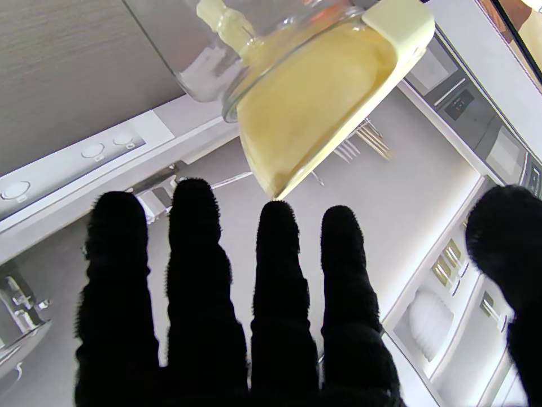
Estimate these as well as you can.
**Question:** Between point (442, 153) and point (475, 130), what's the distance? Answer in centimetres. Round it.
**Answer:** 21 cm

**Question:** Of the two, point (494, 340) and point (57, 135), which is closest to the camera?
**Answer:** Point (57, 135)

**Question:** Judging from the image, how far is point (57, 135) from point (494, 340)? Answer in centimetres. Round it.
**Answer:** 81 cm

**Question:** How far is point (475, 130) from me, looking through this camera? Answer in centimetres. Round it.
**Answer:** 83 cm

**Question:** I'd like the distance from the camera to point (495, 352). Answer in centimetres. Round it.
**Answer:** 60 cm

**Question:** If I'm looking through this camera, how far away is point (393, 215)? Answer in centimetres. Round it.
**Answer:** 58 cm

